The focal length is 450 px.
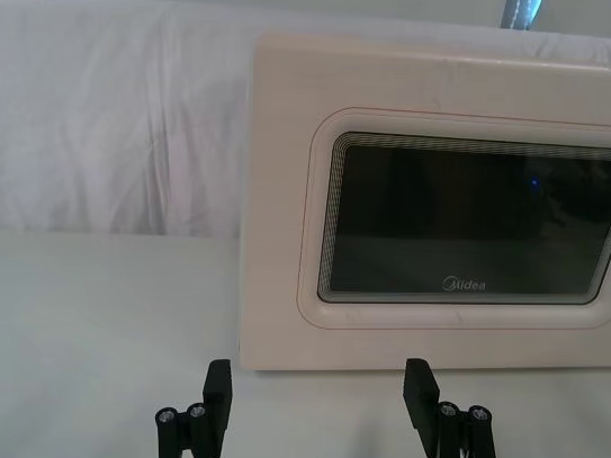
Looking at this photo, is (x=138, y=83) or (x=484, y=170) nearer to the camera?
(x=484, y=170)

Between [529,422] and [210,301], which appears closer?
[529,422]

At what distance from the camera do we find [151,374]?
0.35 metres

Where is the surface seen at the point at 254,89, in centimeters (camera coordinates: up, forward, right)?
(8.2, 26.0, -3.0)

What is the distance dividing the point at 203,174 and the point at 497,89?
1.514 feet

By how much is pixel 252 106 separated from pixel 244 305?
13.7 centimetres

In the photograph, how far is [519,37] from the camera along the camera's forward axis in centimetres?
63.8

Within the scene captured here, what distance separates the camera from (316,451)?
0.29 meters

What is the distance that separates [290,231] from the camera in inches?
11.70

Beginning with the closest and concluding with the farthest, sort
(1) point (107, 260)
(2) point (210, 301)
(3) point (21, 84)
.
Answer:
(2) point (210, 301)
(1) point (107, 260)
(3) point (21, 84)

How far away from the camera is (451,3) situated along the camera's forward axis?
0.84m

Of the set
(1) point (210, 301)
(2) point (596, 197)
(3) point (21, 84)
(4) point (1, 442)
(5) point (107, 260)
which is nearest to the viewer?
(4) point (1, 442)

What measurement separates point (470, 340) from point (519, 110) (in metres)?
0.18

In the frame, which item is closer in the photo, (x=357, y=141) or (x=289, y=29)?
(x=357, y=141)

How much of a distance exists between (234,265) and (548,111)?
14.41 inches

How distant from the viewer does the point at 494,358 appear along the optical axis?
36.4 cm

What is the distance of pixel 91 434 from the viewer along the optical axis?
294mm

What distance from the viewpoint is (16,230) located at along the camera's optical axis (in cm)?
62.6

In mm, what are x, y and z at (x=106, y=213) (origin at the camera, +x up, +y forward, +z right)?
(23, 648, -294)

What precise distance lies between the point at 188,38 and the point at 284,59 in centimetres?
39.1

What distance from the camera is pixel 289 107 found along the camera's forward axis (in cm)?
26.7

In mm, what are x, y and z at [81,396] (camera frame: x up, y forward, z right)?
(-124, 323, -165)

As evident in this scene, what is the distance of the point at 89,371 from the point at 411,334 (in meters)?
0.25
